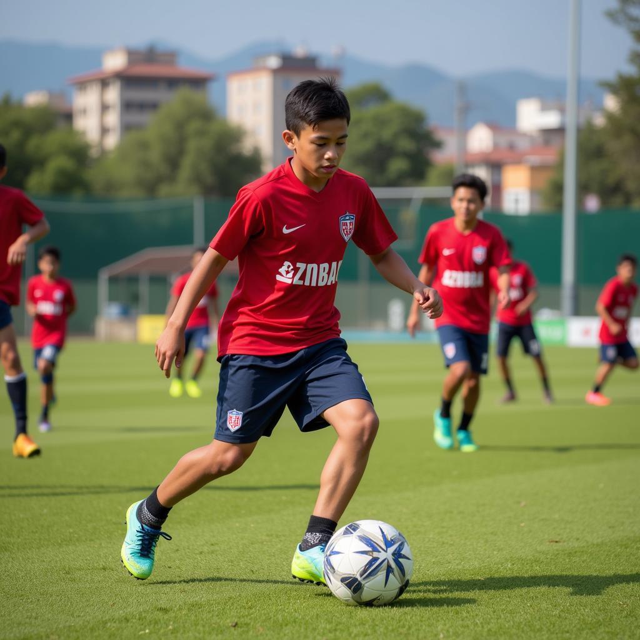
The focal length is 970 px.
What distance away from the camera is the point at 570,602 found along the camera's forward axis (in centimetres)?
420

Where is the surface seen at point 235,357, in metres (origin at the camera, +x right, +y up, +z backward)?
(-0.39, -0.17, -4.48)

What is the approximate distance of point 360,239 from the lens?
15.9ft

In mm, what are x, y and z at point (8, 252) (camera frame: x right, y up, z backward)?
(-2235, 482, -6965)

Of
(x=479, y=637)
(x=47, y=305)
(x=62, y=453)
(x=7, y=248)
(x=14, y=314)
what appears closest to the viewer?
(x=479, y=637)

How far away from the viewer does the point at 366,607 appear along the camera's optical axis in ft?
13.7

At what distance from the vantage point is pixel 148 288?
3100cm

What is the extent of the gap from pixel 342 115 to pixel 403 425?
6903 millimetres

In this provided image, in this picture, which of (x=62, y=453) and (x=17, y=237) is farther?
(x=62, y=453)

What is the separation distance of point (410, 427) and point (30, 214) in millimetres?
5032

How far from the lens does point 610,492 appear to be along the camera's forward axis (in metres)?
6.89

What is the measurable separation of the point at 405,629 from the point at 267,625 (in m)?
0.55

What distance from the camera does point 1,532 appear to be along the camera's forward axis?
18.1 ft

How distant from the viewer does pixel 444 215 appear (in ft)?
104

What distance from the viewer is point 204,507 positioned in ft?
20.7

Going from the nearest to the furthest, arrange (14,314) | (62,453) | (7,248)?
(7,248), (62,453), (14,314)

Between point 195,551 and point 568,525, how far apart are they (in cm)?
224

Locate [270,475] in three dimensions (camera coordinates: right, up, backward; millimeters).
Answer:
(-390, -1220, -7629)

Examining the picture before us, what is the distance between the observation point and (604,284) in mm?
30859

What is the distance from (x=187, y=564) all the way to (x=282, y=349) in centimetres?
128

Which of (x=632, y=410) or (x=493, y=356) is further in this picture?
(x=493, y=356)

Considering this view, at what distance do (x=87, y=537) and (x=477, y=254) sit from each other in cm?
463

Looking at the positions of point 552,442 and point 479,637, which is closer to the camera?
point 479,637
